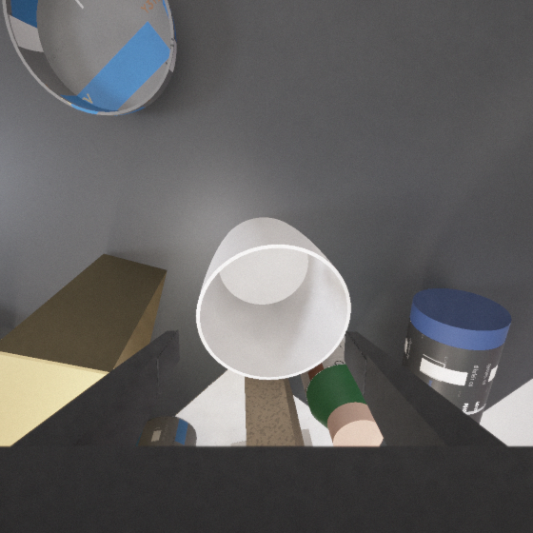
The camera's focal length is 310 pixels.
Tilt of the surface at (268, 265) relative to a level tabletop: 0 deg
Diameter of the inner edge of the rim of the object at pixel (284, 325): 76 millimetres
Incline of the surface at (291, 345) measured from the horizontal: 88 deg
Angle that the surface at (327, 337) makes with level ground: 89 deg
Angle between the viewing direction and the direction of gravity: 22 deg
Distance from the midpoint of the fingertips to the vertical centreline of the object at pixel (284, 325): 8 millimetres
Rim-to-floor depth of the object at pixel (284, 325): 75 millimetres
